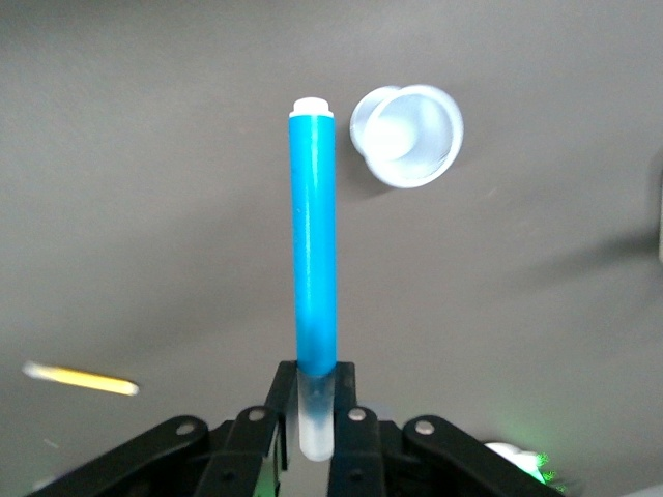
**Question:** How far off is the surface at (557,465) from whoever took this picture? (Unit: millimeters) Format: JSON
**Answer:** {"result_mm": 718}

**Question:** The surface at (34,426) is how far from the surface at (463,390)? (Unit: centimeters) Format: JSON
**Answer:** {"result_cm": 63.8}

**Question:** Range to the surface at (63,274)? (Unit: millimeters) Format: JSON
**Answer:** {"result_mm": 489}

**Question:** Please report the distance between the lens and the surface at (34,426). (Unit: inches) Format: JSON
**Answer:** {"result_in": 22.6}

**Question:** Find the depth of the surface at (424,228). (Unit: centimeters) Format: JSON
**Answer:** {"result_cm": 51.1}

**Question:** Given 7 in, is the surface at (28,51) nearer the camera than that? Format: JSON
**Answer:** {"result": false}

